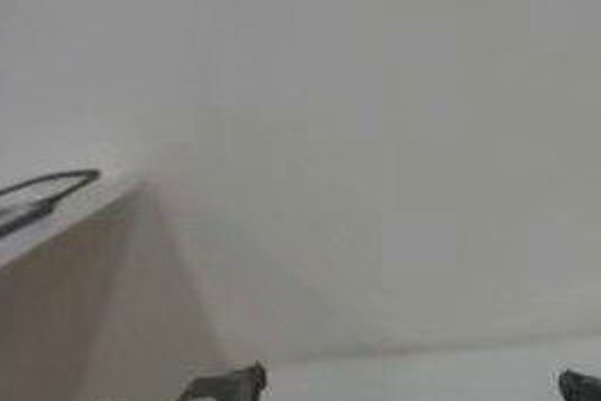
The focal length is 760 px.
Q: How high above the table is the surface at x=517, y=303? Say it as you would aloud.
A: thirty-three millimetres
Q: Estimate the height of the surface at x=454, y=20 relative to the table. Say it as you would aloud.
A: two hundred eighty-one millimetres
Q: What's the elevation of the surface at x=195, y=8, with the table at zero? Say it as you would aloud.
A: three hundred twenty-eight millimetres
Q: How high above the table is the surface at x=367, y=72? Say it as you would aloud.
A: two hundred fifty-one millimetres
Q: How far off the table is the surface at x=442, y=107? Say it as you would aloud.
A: two hundred thirteen millimetres
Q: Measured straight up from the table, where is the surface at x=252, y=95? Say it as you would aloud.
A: two hundred forty-eight millimetres
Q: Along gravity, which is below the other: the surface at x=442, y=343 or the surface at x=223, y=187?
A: the surface at x=442, y=343
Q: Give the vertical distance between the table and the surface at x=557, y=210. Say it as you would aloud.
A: one hundred eleven millimetres
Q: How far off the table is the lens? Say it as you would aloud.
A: three hundred twenty millimetres
